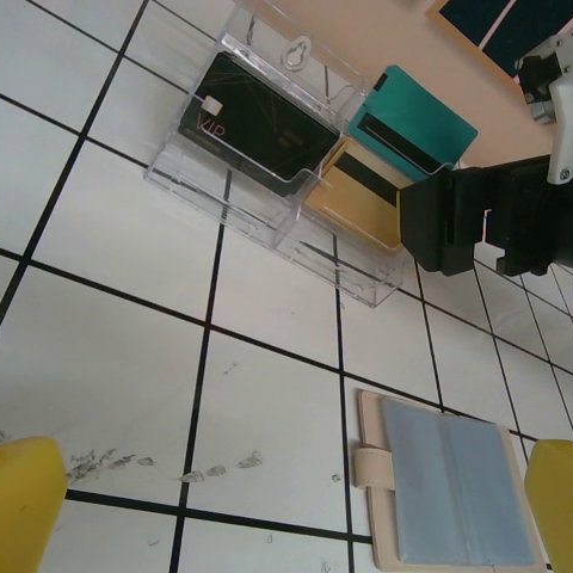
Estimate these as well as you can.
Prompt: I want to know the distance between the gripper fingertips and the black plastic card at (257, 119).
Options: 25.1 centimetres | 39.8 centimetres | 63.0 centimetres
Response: 25.1 centimetres

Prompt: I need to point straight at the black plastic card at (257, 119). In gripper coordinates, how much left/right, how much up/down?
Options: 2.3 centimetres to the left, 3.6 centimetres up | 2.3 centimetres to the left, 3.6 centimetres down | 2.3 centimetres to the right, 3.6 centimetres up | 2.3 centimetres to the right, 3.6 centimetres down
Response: 2.3 centimetres to the left, 3.6 centimetres up

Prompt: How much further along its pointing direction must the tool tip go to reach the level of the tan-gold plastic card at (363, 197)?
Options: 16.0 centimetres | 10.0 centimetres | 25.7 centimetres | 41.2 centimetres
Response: 25.7 centimetres

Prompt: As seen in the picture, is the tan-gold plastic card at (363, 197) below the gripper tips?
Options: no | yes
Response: no

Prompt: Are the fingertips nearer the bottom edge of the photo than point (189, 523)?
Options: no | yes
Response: no

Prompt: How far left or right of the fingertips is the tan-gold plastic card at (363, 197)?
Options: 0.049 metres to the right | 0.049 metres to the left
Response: 0.049 metres to the right

